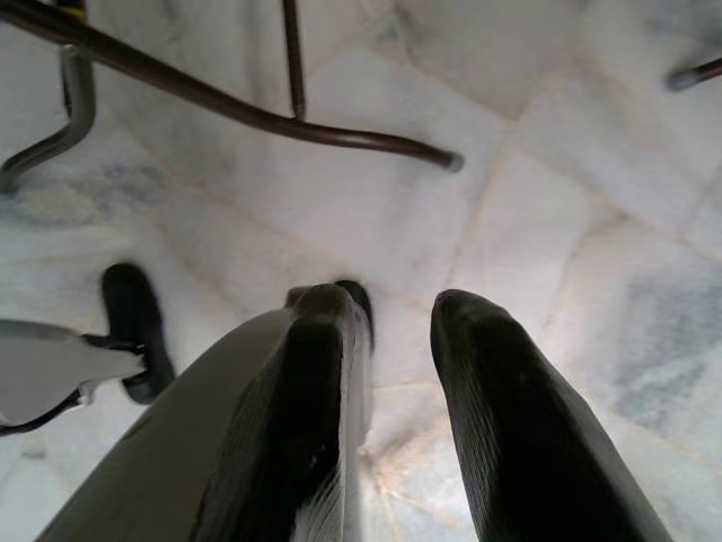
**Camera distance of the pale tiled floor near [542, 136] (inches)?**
25.1 inches

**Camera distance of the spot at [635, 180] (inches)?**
25.0 inches

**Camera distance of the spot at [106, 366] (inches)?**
19.4 inches

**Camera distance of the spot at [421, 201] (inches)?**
25.0 inches

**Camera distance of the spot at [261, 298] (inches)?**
25.1 inches

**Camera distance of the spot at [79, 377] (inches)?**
17.3 inches

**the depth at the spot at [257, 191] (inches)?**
25.1 inches

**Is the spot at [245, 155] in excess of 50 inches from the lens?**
no

